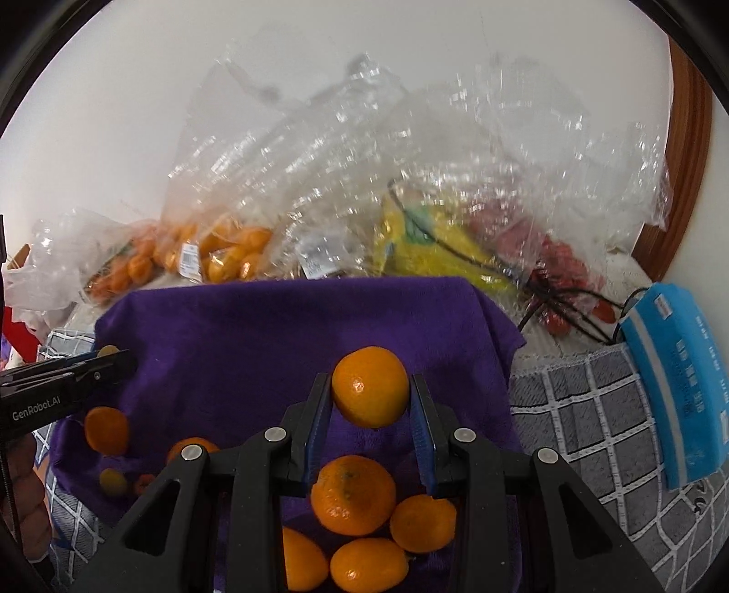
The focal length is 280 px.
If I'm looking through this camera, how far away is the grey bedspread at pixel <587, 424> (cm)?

Roughly 13.7 cm

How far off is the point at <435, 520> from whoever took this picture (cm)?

Roughly 9.4 cm

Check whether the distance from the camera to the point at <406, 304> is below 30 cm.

Yes

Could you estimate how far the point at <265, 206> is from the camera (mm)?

Roughly 254 mm

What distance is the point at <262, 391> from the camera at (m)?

Roughly 0.178 m

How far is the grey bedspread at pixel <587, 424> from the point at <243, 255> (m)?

Roughly 0.325 m

